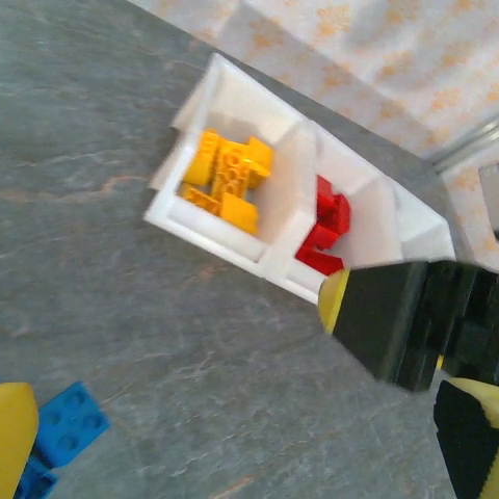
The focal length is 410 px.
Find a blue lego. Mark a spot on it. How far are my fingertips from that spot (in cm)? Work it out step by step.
Where the fingertips would meet: pixel (232, 401), depth ≈ 9.4 cm
Blue lego: pixel (72, 420), depth ≈ 22.0 cm
Ahead = object depth - fingertip depth = 22.0 - 9.4 = 12.6 cm
Right of the fingertips ≈ -8.6 cm
Down from the fingertips ≈ 5.8 cm
Total distance = √(ahead² + right² + down²) = √(12.6² + (-8.6)² + 5.8²) = 16.3 cm
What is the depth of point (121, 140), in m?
0.381
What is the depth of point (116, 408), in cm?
27.4
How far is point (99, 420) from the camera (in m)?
0.228
